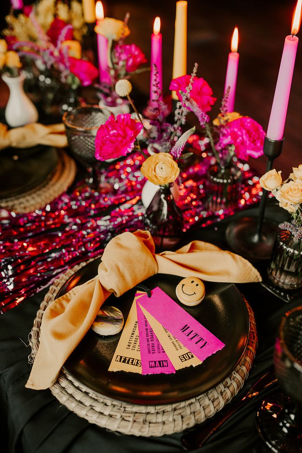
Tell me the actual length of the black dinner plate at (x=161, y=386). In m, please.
0.257m
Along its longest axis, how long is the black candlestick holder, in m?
0.212m
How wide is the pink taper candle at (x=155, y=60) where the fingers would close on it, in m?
0.020m
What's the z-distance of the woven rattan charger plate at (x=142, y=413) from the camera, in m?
0.773m
